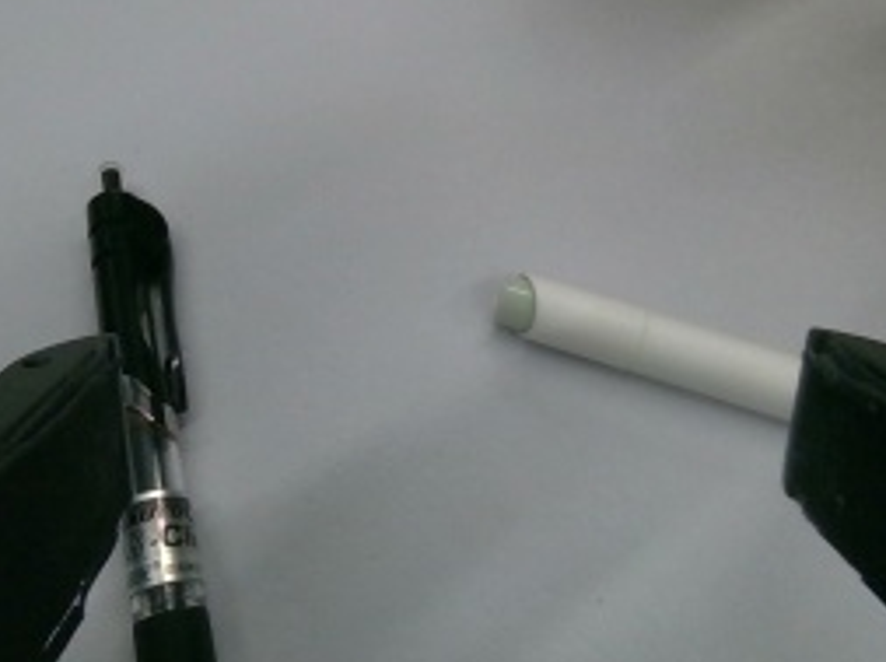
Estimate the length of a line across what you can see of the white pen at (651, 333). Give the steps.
Real size: about 1.3 cm
Opposite edges: (639, 372), (658, 312)
Apparent size = sqrt((658 - 639)^2 + (372 - 312)^2) = 63 px
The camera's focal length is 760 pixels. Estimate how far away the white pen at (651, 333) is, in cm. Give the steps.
Distance from the camera = focal length * real size / apparent size = 760 * 1.3 / 63 = 15.7 cm
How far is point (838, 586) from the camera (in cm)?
13.5
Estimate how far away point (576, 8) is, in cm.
21.2
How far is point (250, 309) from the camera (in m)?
0.158
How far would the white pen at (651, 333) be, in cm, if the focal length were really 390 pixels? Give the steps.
Distance from the camera = focal length * real size / apparent size = 390 * 1.3 / 63 = 8.0 cm
